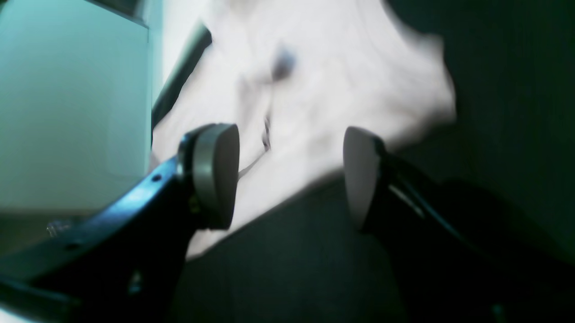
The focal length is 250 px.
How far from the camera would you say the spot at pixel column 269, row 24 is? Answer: 34.2 cm
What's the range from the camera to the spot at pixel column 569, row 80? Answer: 12.0 cm
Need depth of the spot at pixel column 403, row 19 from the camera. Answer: 19.2 cm
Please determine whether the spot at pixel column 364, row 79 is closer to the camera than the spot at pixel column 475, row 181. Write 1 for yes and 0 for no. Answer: 0
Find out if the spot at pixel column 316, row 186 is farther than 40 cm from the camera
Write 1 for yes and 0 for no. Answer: 0
